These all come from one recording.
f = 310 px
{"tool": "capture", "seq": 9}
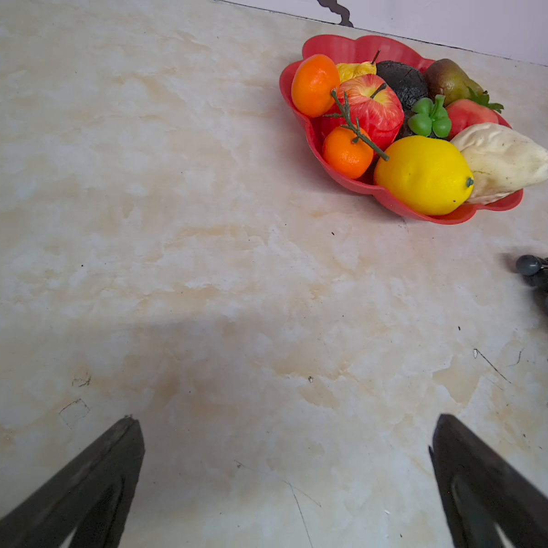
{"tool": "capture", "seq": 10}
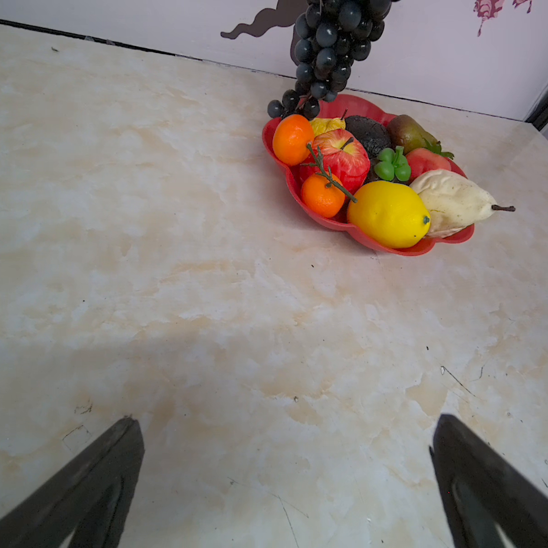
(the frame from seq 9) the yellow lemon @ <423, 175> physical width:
73 millimeters
